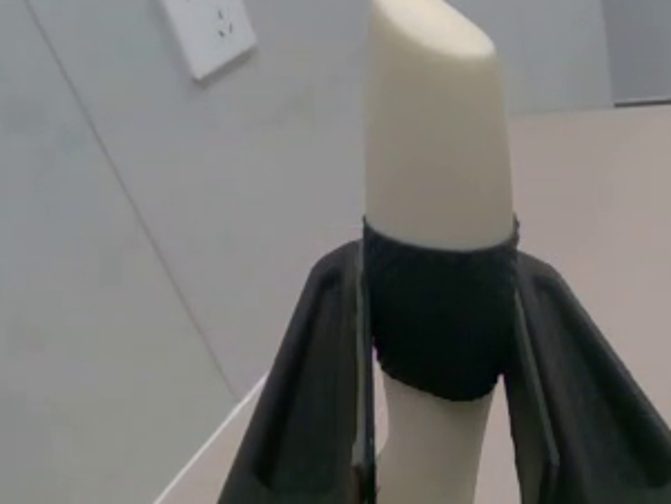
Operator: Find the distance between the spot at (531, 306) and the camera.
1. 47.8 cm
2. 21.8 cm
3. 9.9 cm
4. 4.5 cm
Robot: 3
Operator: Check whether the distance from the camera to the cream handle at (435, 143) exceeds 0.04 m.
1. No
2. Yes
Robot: 2
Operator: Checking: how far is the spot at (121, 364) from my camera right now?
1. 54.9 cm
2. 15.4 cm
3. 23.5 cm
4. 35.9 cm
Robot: 1
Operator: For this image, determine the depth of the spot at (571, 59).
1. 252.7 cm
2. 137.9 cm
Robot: 2
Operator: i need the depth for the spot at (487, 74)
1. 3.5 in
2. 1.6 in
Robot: 1
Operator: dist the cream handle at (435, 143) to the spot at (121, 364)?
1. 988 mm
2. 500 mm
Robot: 2
